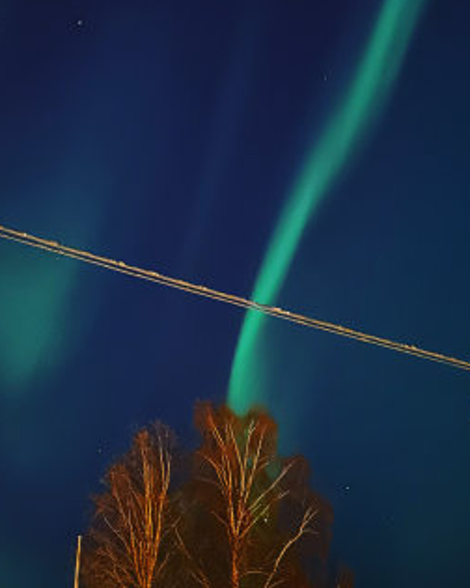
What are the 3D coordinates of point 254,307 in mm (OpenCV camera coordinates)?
(204, 172, 10107)

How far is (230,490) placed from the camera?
25.2m

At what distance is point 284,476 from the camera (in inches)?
1107

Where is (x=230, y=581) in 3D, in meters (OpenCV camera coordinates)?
(-0.16, 8.09, 25.68)

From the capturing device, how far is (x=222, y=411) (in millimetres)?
26809

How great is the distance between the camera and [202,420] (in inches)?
1053

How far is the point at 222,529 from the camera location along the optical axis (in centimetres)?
2761

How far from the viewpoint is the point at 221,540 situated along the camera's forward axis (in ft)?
91.3

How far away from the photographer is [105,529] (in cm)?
2715

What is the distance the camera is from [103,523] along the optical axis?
1072 inches

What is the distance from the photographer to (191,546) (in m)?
28.3
